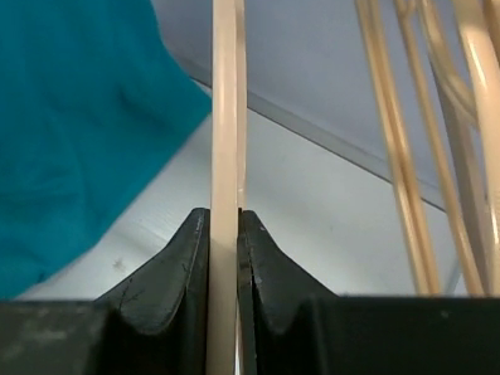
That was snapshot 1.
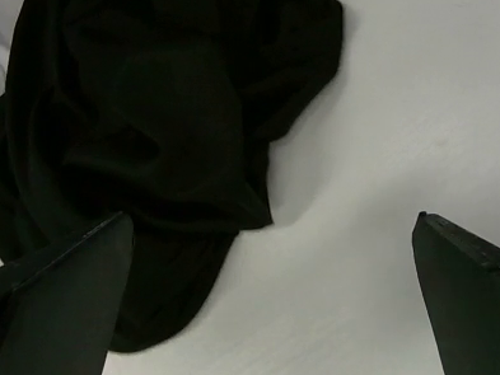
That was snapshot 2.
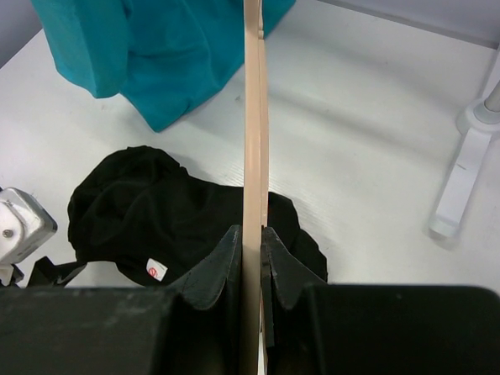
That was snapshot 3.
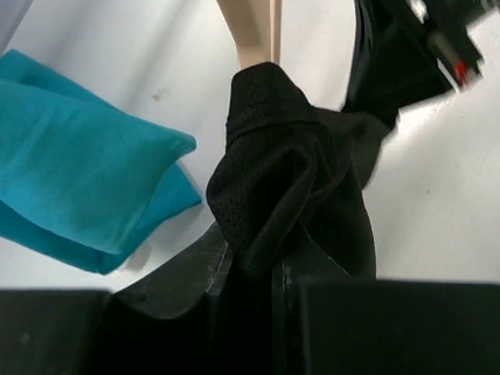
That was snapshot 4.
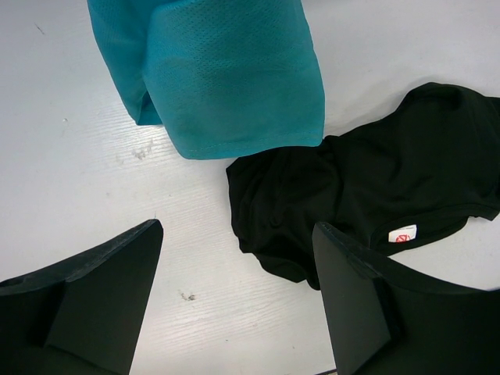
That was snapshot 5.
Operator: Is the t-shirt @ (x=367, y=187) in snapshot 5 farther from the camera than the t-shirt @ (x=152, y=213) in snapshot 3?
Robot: Nope
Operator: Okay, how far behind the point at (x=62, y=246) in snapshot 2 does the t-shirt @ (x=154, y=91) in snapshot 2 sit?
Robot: Roughly 11.4 cm
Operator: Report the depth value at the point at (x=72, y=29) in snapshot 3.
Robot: Roughly 30.5 cm
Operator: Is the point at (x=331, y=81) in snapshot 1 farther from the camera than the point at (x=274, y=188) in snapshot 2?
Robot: Yep
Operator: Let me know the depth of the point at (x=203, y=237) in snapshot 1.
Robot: Roughly 12.1 cm
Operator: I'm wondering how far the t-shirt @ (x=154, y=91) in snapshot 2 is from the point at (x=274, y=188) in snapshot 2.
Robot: Roughly 9.1 cm
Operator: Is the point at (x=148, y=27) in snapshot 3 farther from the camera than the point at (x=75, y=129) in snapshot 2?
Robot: Yep
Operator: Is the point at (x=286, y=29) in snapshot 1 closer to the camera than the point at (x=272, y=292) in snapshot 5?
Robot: Nope
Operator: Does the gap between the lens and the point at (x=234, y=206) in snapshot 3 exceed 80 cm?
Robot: Nope
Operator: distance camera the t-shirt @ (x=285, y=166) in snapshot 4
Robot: Roughly 11.3 cm
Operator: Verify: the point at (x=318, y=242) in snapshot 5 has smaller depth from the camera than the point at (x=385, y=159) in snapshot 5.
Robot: Yep
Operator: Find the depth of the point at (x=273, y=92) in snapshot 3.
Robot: Roughly 53.5 cm
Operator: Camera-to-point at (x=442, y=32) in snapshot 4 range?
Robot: Roughly 24.3 cm
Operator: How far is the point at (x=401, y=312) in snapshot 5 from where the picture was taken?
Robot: Roughly 6.6 cm
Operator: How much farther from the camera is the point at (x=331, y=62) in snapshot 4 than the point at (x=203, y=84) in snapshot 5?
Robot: 33.8 cm
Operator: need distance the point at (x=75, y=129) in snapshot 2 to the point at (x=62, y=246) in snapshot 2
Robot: Roughly 16.9 cm
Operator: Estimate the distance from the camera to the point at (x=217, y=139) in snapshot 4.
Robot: Roughly 50.3 cm
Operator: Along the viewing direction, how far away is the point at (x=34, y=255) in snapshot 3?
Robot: Roughly 47.0 cm
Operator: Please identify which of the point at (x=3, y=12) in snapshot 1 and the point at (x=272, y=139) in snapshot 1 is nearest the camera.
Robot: The point at (x=3, y=12) in snapshot 1
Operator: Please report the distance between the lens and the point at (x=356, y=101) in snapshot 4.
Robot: Roughly 30.4 cm
